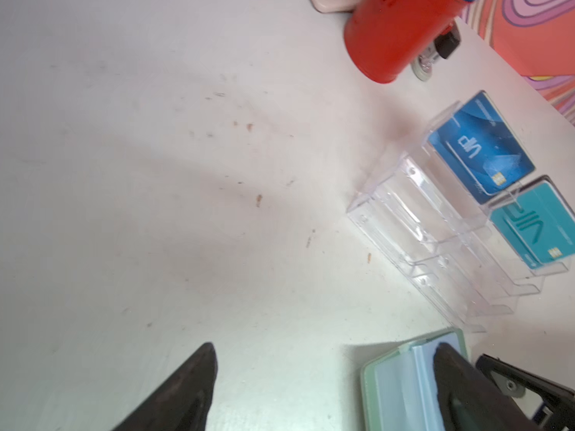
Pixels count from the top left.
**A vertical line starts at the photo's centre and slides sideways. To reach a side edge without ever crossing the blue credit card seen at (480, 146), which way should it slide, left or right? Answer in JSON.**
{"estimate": "left"}

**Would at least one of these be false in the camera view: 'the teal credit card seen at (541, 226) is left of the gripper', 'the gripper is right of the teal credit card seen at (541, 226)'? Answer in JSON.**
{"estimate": "yes"}

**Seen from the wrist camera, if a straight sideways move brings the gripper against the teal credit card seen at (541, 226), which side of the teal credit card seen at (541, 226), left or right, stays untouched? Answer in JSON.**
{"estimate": "right"}

